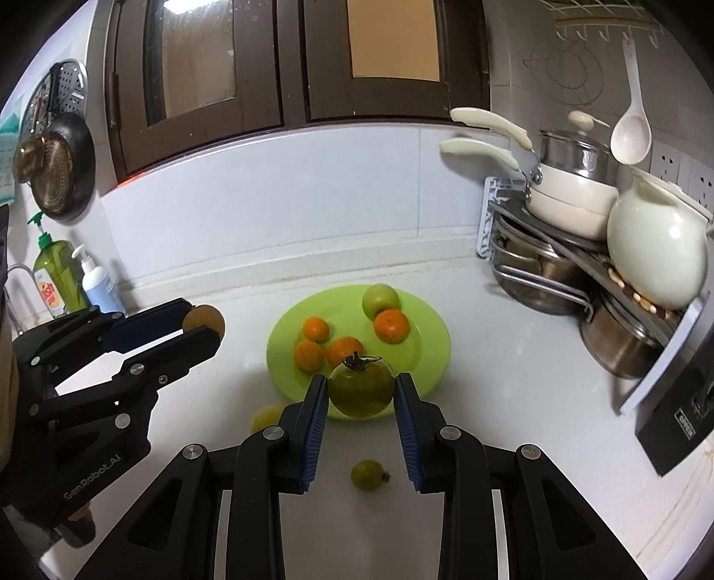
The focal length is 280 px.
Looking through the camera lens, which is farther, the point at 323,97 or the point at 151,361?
the point at 323,97

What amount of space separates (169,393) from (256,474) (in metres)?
0.325

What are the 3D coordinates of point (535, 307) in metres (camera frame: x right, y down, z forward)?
(0.278, 0.002, 0.377)

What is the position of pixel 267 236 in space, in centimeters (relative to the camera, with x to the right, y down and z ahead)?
(-16.1, -12.0, 44.2)

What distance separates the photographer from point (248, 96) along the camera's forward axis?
0.339 m

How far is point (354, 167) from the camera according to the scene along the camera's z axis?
0.400 m

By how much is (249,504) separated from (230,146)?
1.492ft

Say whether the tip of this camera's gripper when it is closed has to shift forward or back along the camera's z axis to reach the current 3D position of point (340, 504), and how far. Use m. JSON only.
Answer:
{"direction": "forward", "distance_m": 0.063}

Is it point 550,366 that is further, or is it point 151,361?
point 550,366

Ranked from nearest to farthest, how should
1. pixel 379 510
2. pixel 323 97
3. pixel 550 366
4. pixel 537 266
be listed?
1. pixel 379 510
2. pixel 550 366
3. pixel 537 266
4. pixel 323 97

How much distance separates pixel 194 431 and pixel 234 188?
35.8 cm

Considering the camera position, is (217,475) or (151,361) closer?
(217,475)

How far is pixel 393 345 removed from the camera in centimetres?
33.7

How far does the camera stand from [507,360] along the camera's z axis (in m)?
0.308

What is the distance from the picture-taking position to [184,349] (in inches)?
4.31

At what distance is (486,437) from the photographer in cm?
23.3

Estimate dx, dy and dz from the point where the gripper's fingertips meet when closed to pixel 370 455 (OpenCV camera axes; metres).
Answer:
(0.007, 0.103, 0.101)

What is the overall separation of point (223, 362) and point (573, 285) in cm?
51.3

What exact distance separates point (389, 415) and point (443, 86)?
1.808 feet

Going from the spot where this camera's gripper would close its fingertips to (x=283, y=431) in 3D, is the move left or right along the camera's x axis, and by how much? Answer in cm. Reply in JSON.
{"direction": "left", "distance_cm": 2.6}

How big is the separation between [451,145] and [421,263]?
226 mm

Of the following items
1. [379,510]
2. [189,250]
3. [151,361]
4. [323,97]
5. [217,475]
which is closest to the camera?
[217,475]

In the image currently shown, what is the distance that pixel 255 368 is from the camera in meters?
0.322

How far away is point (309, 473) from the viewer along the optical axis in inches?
2.81

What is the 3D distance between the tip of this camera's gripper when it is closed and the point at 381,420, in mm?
155

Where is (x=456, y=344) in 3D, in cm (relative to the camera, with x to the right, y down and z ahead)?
(12.3, 4.9, 33.9)

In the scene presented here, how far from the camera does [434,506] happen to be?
7.27 inches
